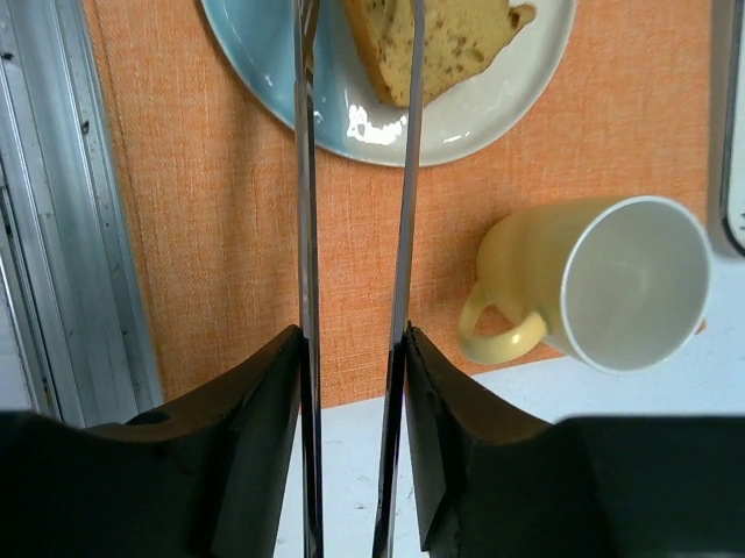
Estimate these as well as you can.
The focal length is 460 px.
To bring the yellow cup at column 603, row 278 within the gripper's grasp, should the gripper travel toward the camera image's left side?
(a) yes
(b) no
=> (b)
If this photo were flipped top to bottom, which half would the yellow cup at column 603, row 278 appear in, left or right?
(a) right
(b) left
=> (a)
